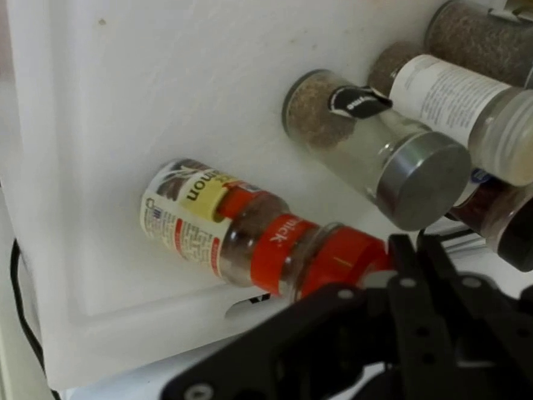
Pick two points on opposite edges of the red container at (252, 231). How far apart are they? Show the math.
Real size ≈ 4.2 cm
Edge pixels: (243, 286), (280, 198)
Apparent size = √((280 − 243)² + (286 − 198)²) = 95 px
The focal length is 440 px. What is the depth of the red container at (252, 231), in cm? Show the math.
Depth = focal length × real size ÷ apparent size = 440 × 4.2 ÷ 95 = 19.5 cm
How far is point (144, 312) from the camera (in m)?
0.259
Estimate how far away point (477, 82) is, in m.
0.220
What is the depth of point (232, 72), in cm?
20.8
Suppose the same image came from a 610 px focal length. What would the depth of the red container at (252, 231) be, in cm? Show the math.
Depth = focal length × real size ÷ apparent size = 610 × 4.2 ÷ 95 = 27.0 cm
